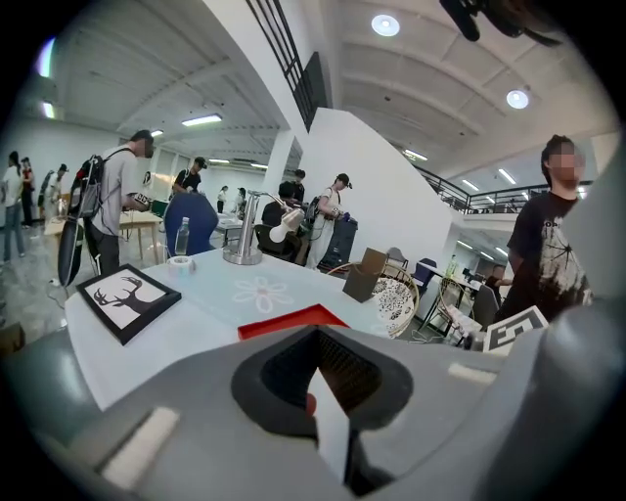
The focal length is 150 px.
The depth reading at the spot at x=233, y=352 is 0.06 metres.
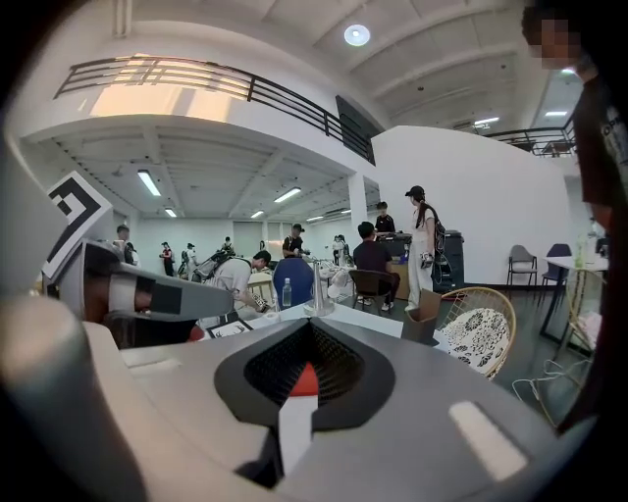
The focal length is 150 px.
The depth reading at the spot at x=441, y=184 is 2.01 metres.
